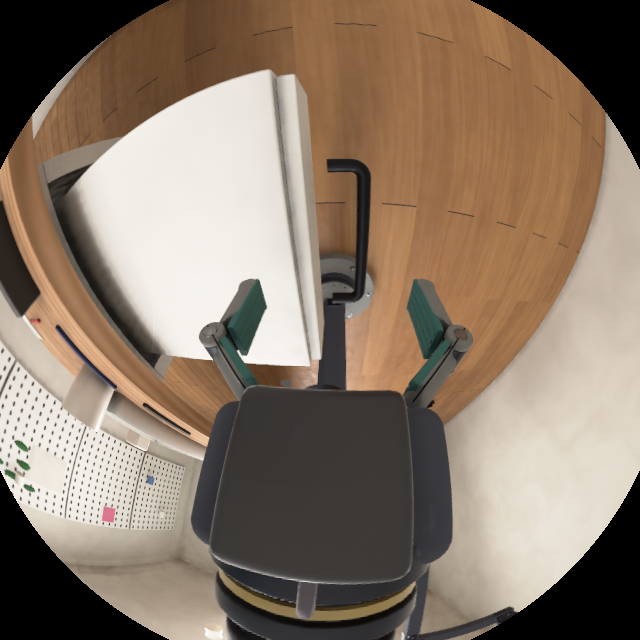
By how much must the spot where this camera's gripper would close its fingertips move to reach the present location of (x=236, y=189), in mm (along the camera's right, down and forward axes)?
(-77, -86, 4)

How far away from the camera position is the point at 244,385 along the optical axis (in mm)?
81

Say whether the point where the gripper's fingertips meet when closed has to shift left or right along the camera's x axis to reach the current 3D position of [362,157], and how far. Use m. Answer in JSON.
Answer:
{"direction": "right", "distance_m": 0.137}

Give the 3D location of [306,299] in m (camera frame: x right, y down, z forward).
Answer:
(-0.015, -0.022, 0.229)

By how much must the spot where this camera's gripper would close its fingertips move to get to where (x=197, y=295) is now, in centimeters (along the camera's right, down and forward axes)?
(-15.4, -1.1, 8.6)

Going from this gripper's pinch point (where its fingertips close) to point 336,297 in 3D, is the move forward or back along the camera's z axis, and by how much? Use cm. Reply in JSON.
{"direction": "forward", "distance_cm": 13.1}

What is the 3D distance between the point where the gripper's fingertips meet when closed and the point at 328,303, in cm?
73.8

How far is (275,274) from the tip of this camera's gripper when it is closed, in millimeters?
85

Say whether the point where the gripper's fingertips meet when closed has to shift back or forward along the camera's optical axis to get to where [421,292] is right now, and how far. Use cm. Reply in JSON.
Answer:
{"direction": "back", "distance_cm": 2.4}

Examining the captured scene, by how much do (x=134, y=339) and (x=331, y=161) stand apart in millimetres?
445

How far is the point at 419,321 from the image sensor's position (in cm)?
11.3

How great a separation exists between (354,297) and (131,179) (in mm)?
292

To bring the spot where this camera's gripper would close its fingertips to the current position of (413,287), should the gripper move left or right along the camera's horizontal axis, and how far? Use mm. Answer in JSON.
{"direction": "right", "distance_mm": 47}

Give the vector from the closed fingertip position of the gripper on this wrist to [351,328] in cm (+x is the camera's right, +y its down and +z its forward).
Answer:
(16.6, 6.6, 105.0)

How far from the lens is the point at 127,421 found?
0.30 metres

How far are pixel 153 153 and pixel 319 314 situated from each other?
0.26 m

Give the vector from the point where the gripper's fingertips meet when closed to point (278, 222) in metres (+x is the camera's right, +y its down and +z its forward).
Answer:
(-0.044, -0.062, 0.025)

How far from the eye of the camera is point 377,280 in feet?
3.11

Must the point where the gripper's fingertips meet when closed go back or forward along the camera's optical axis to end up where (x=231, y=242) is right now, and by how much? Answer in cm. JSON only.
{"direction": "forward", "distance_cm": 3.8}

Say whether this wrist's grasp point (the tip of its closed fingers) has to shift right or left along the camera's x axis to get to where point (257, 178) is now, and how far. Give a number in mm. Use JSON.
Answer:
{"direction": "left", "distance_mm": 58}
